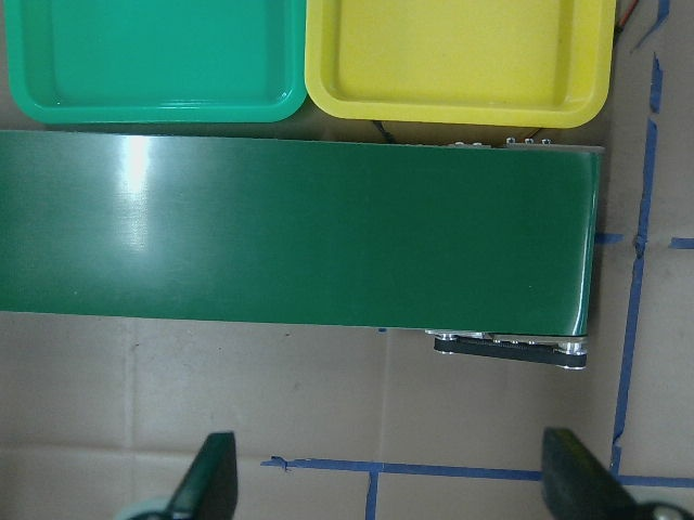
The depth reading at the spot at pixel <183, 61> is 45.8 centimeters.
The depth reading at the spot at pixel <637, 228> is 47.5 centimeters.
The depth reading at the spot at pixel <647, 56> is 45.9 centimeters.
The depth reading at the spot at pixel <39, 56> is 44.7 centimeters.
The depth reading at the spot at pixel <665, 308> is 48.2 centimeters.
